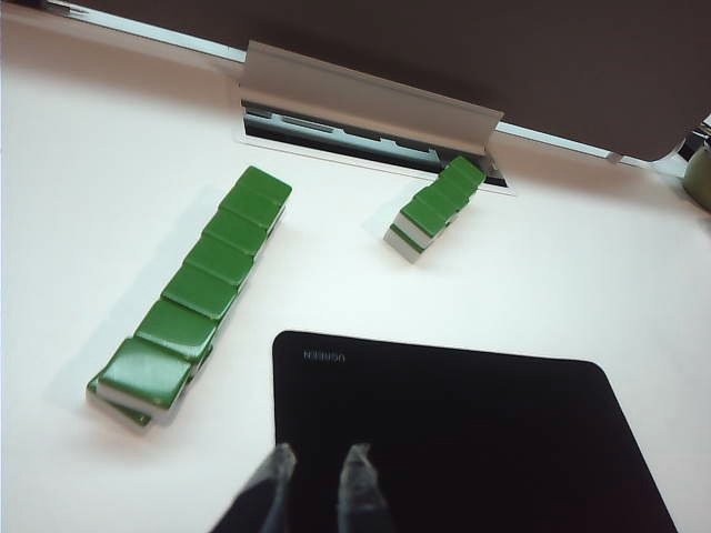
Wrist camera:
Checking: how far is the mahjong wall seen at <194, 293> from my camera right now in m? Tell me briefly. The depth is 0.350 m.
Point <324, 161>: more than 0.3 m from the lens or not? yes
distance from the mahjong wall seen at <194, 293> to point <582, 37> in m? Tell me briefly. Close to 0.617 m.
